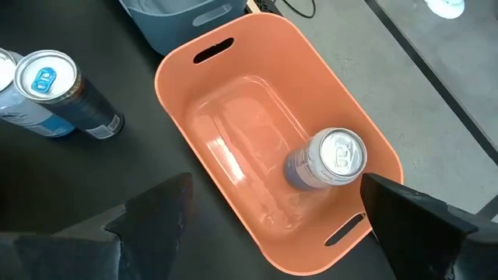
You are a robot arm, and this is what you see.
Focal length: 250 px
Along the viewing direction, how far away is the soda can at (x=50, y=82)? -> It's 23.2 cm away.
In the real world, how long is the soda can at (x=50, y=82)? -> About 13.3 cm, I think.
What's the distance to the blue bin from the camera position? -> Somewhere near 29.9 cm.
